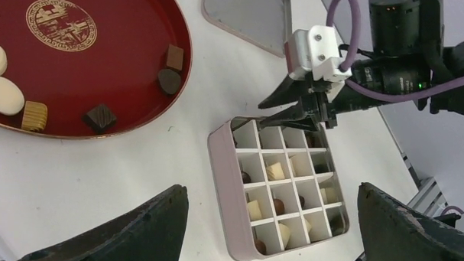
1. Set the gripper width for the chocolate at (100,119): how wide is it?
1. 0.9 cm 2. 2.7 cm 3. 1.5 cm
2
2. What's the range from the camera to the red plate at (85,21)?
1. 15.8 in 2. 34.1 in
1
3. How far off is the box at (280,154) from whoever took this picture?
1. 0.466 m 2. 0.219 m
1
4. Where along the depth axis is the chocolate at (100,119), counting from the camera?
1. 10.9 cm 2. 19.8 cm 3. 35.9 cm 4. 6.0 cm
3
